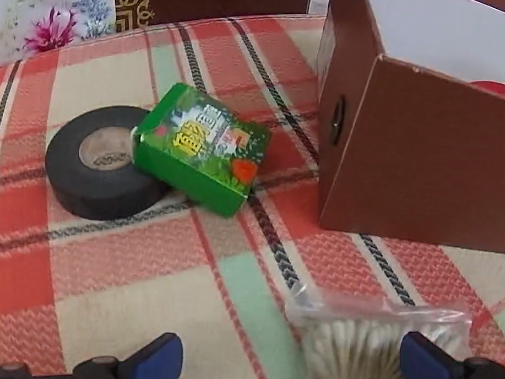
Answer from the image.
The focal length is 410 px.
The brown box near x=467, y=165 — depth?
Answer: About 16.7 cm.
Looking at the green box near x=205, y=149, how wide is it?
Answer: About 6.4 cm.
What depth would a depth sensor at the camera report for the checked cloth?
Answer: About 16.9 cm.
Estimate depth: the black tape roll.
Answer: About 19.7 cm.
